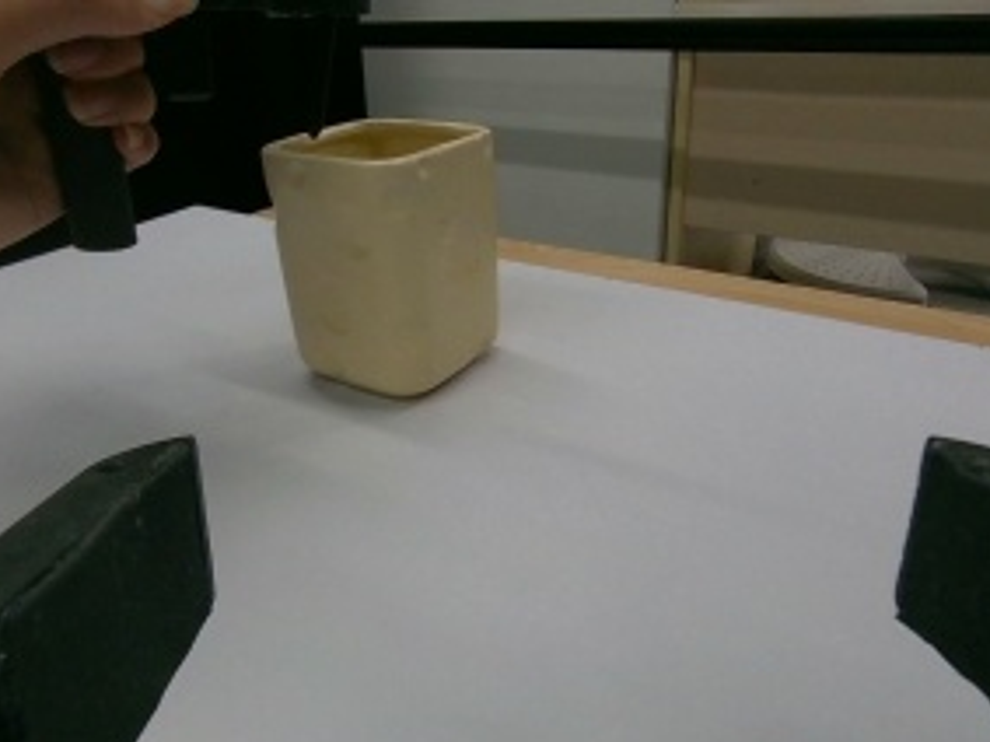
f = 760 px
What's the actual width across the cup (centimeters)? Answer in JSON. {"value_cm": 9.6}
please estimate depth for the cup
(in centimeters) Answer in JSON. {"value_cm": 29.6}
